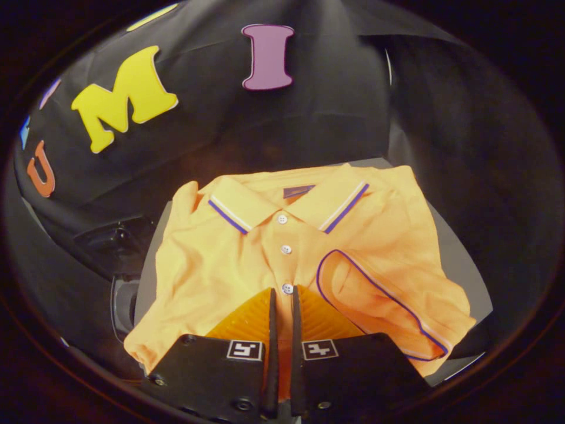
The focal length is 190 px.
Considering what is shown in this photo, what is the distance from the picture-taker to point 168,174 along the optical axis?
55.1cm

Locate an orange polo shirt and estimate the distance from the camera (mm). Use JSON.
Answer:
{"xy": [270, 259], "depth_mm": 168}

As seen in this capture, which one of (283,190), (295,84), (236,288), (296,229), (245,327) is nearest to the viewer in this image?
(245,327)

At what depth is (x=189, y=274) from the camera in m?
0.159

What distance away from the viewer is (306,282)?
0.148 m

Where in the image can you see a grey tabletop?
(458, 253)

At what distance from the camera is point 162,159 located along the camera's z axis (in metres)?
0.501

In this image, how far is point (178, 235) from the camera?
0.193m

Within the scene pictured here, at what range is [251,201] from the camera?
0.701ft

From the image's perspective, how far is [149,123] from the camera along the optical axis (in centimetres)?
38.5

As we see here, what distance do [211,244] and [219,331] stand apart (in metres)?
0.119

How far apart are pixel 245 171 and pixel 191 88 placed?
37.7 cm

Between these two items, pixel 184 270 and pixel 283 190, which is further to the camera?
pixel 283 190

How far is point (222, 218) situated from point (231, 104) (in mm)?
426

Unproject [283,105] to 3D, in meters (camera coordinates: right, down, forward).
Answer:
(0.000, -0.356, 0.472)

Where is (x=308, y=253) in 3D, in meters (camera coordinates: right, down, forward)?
(0.023, 0.044, 0.169)

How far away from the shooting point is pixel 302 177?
0.855 feet

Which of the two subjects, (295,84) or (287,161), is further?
(287,161)

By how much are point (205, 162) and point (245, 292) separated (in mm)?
547
